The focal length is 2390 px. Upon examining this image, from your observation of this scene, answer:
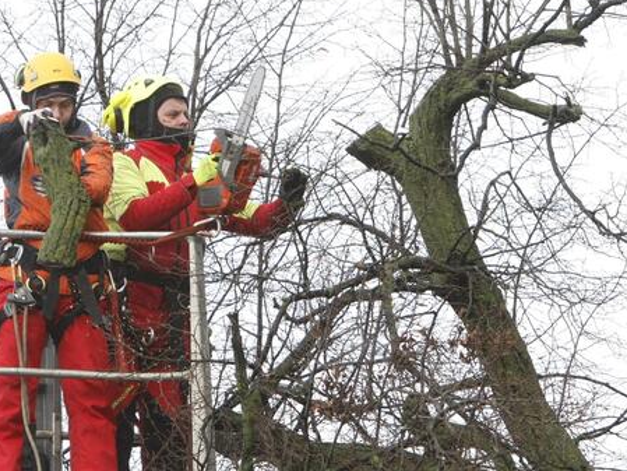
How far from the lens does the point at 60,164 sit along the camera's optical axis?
11.0m

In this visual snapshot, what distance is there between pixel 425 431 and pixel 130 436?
2286mm

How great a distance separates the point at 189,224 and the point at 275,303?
5.67ft

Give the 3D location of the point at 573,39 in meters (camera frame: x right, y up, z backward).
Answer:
(1.36, 1.02, -12.57)

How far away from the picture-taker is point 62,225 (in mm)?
10884

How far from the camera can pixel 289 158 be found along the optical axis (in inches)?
441

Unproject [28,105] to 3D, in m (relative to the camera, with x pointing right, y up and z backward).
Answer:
(-1.39, 0.63, -11.63)

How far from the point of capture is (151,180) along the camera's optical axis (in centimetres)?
1178

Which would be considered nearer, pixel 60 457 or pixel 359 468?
pixel 359 468

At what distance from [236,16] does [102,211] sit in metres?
4.46

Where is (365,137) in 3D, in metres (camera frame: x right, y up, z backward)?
(0.26, 0.49, -12.09)

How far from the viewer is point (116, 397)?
436 inches

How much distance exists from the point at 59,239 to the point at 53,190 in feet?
0.79

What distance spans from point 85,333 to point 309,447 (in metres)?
1.76

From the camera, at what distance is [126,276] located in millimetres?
11433

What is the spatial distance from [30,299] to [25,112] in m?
0.92

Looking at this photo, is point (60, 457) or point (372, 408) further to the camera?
point (60, 457)

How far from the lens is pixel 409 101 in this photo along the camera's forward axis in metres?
12.4

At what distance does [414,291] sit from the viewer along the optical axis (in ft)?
34.9

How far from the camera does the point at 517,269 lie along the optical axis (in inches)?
438
